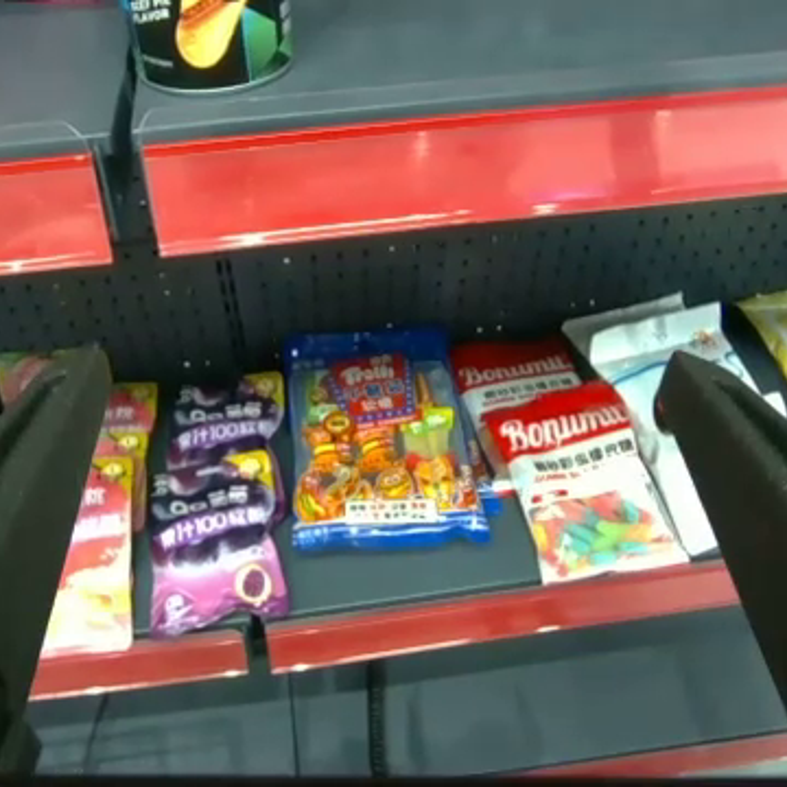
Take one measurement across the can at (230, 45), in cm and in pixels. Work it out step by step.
True span ≈ 6.0 cm
Edges: (134, 45), (289, 45)
Span in the image = 289 − 134 = 155 px
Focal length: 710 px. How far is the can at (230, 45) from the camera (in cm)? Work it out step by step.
Distance = focal length × true span / span in the image = 710 × 6.0 / 155 = 27.5 cm
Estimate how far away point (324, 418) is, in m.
0.65
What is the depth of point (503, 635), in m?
0.60
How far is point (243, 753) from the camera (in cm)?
87.3
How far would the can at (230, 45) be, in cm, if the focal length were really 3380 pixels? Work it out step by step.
Distance = focal length × true span / span in the image = 3380 × 6.0 / 155 = 130.8 cm
